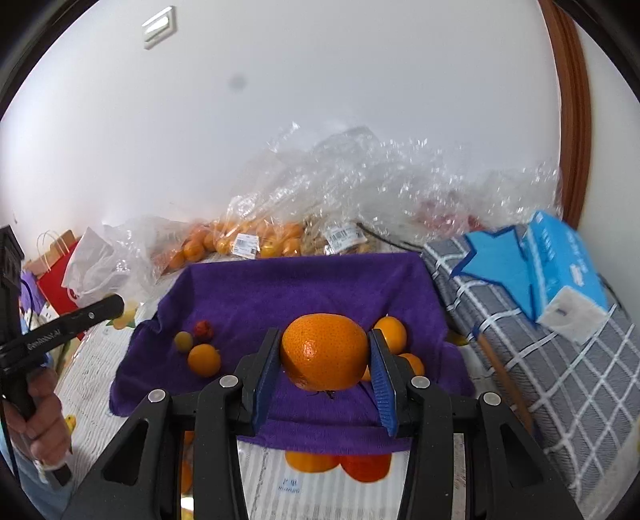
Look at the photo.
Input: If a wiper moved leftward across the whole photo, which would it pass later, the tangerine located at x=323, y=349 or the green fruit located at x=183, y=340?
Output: The green fruit
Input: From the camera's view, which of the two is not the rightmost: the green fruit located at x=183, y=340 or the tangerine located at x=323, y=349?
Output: The green fruit
